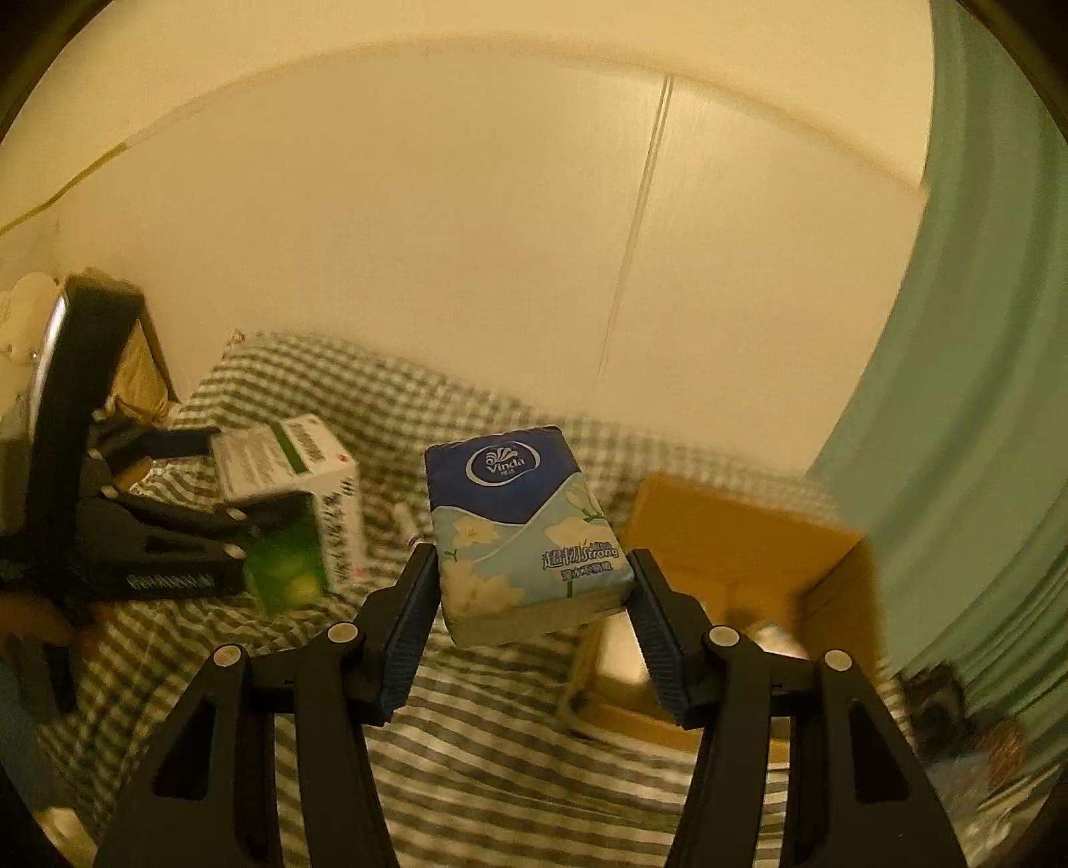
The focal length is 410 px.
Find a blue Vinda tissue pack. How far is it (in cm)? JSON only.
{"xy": [521, 528], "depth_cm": 11.1}
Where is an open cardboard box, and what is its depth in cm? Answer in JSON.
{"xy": [741, 541], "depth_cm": 30.1}
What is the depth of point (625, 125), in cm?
28.4
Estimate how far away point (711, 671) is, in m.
0.069
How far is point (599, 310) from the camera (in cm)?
40.3
